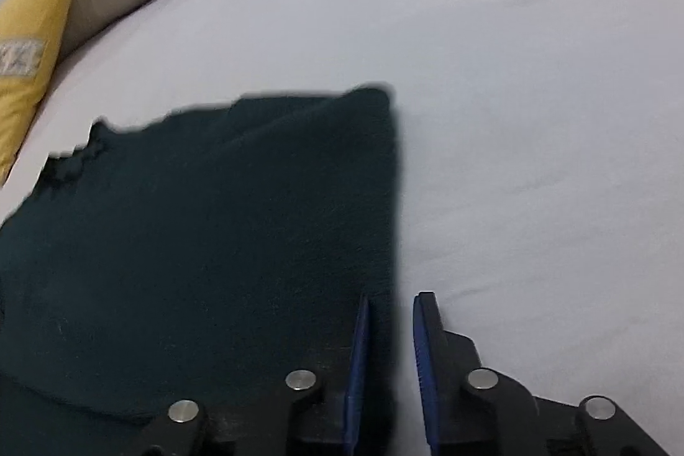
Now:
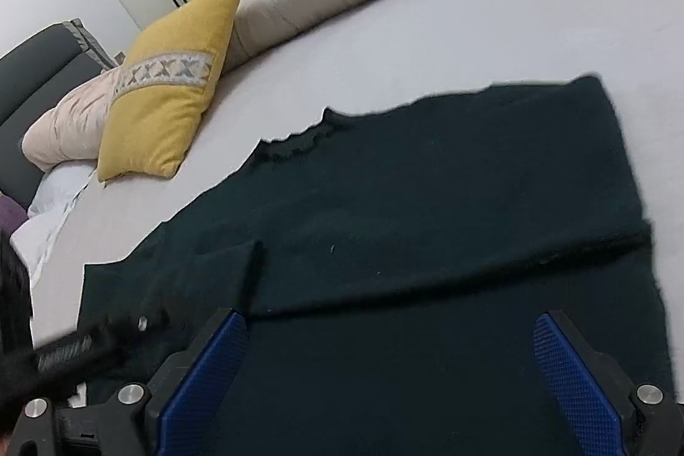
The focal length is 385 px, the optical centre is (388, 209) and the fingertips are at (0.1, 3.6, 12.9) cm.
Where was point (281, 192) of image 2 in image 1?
[48, 232]
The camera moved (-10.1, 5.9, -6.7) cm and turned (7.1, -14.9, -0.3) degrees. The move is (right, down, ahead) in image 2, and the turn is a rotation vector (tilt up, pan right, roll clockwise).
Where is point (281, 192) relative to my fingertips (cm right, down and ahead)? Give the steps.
In image 1: (48, 232)
Lens distortion: too large to triangulate
Estimated depth ≈ 30.5 cm
Right of the camera ≈ -8.7 cm
Down from the camera ≈ -1.4 cm
Offset = (right, down, depth) - fingertips = (-8.7, -1.4, 30.5) - (0.1, 3.6, 12.9) = (-8.8, -5.0, 17.6) cm
If I closed now, would that point be between the fingertips? no
